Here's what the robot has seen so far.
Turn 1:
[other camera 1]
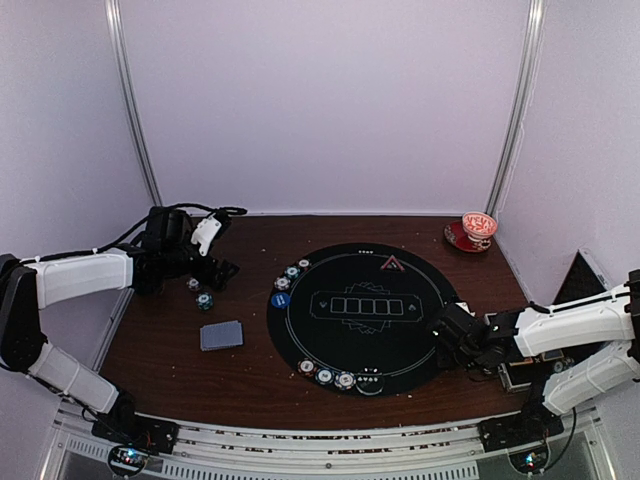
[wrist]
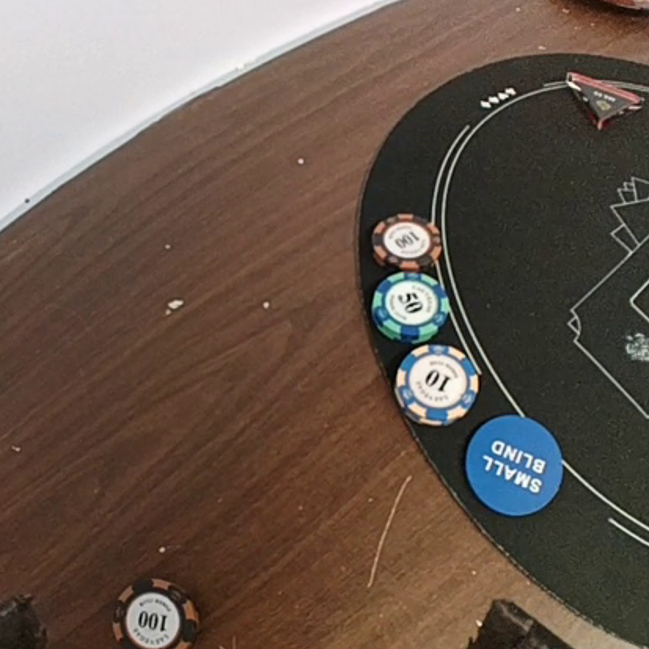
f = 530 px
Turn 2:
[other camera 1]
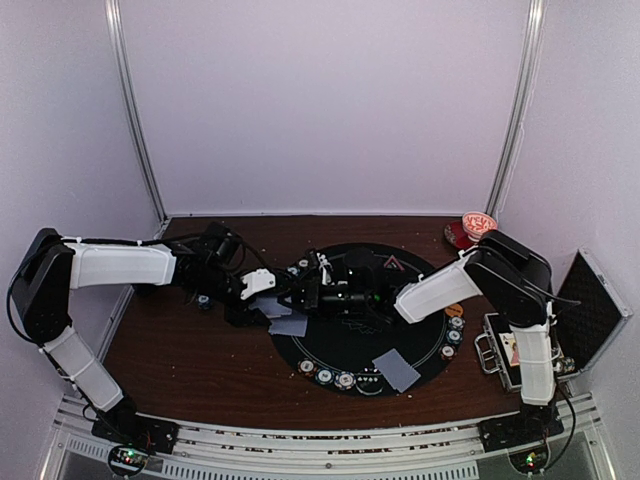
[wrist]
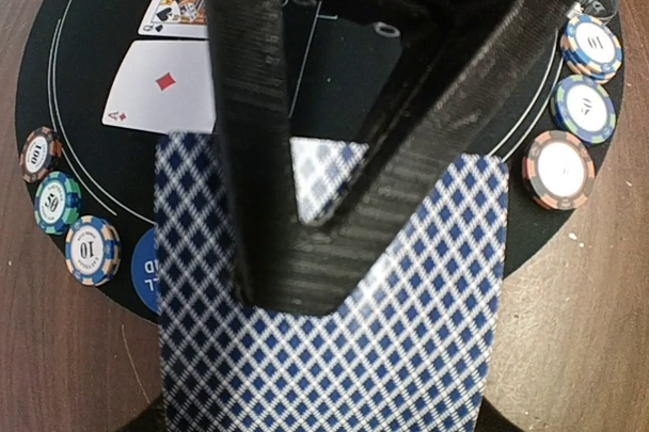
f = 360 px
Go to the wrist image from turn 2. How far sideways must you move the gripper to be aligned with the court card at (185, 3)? 9.2cm left
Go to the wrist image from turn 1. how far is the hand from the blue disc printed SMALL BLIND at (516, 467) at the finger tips 17.8cm
